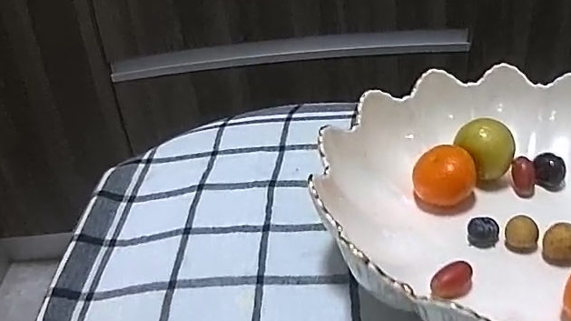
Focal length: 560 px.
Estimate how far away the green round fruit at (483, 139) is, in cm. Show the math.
Actual size ≈ 4.7 cm
Edges: (472, 120), (504, 175)
Apparent size = √((504 − 472)² + (175 − 120)²) = 64 px
Depth = focal length × actual size / apparent size = 560 × 4.7 / 64 = 41.1 cm
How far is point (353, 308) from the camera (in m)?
0.338
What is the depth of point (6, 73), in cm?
80.0
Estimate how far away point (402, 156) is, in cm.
42.3
